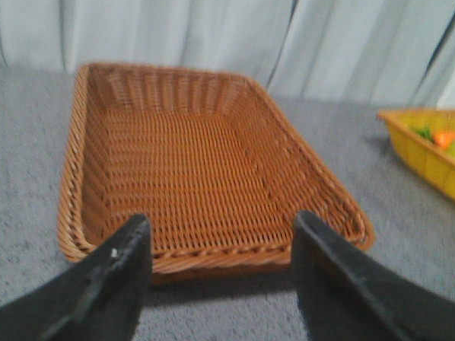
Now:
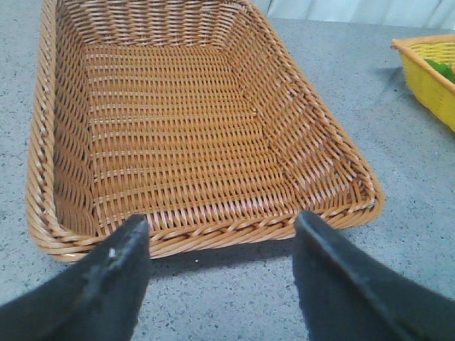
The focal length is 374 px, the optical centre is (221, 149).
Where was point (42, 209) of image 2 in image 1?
[71, 227]
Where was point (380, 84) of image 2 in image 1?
[370, 151]
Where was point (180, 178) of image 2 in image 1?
[188, 217]
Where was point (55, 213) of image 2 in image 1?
[82, 231]
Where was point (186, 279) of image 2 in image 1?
[191, 308]
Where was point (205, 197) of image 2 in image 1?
[210, 234]
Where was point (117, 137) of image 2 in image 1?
[132, 183]
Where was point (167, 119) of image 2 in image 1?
[177, 170]
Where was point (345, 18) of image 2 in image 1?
[336, 97]
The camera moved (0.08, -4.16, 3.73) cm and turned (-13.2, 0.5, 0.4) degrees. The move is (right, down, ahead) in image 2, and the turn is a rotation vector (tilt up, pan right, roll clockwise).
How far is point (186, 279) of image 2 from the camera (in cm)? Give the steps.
In image 1: (191, 308)
Lens distortion: small
With the camera's turn undone = (191, 308) rotated by (13.2, -0.5, -0.4) degrees = (191, 214)
Parallax in y = 214 − 279 = -65 px
Pixels from centre = 214 − 149 = 65 px
Depth = (focal length × move down − pixels from centre × move ahead) / parallax = (374 × (-4.16) − 65 × 3.73) / (-65) = (-1555.84 − 242.45) / (-65) = -1798.29 / (-65) = 27.7 cm
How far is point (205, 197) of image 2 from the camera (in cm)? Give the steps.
In image 1: (210, 234)
Lens distortion: small
With the camera's turn undone = (210, 234) rotated by (13.2, -0.5, -0.4) degrees = (207, 147)
Parallax in y = 147 − 197 = -50 px
Pixels from centre = 147 − 149 = -2 px
Depth = (focal length × move down − pixels from centre × move ahead) / parallax = (374 × (-4.16) − (-2) × 3.73) / (-50) = (-1555.84 − (-7.46)) / (-50) = -1548.38 / (-50) = 31.0 cm
